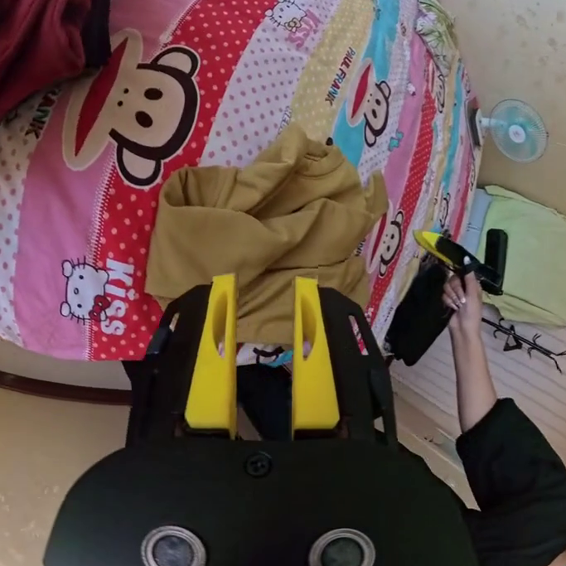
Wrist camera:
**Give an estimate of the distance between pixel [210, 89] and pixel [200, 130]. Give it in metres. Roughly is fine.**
0.07 m.

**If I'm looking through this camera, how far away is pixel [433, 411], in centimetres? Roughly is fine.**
197 cm.

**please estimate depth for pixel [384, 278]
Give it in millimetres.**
695 mm.

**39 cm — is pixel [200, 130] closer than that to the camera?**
Yes.

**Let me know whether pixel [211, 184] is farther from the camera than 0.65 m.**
No.

